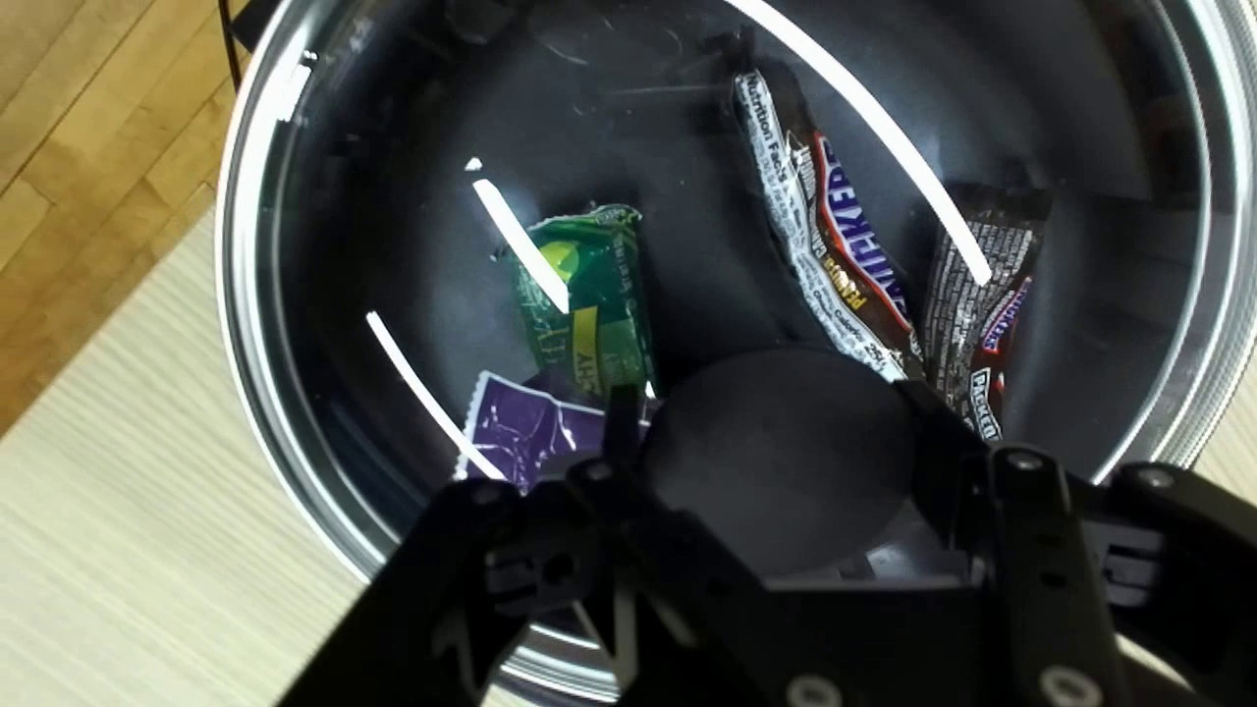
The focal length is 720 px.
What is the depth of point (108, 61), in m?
0.915
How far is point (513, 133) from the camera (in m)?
0.242
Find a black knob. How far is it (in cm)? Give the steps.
Location: (775, 461)
Endpoints: (688, 378), (885, 526)
Span in the image = sqrt((885 - 688)^2 + (526 - 378)^2) = 246 px
Physical span ≈ 4.9 cm
Depth = focal length * physical span / span in the image = 720 * 4.9 / 246 = 14.3 cm
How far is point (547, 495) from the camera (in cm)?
12.0
